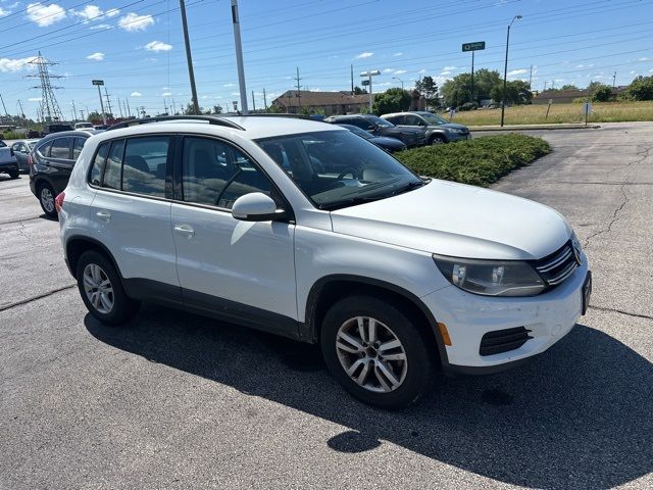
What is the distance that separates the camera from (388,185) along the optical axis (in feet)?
12.2

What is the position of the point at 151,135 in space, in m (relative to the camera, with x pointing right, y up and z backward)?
(-1.43, 0.90, -4.02)

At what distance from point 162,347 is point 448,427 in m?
2.47

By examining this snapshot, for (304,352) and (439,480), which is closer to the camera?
(439,480)

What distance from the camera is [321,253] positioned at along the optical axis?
9.88 ft

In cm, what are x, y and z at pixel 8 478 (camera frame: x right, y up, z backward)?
(-176, -129, -272)

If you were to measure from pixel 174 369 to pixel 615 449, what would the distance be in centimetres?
296

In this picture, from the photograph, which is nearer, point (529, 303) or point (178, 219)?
point (529, 303)

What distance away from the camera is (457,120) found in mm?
49094

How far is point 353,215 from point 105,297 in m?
2.76

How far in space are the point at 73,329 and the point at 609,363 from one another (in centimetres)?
452

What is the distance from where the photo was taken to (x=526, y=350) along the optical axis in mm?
2699

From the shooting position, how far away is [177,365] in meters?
3.84

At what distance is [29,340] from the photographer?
4.44 meters

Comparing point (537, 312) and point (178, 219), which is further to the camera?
point (178, 219)

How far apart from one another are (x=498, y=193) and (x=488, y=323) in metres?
1.57

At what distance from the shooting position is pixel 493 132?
33.8 m

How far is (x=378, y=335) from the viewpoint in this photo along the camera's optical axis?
118 inches

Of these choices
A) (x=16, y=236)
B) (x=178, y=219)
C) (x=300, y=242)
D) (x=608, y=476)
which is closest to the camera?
(x=608, y=476)

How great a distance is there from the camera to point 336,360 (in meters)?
3.19

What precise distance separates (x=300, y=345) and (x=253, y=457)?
1.35m

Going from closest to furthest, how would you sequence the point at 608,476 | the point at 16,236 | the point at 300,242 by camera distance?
the point at 608,476 → the point at 300,242 → the point at 16,236

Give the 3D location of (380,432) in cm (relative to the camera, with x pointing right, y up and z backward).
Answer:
(32, -111, -290)
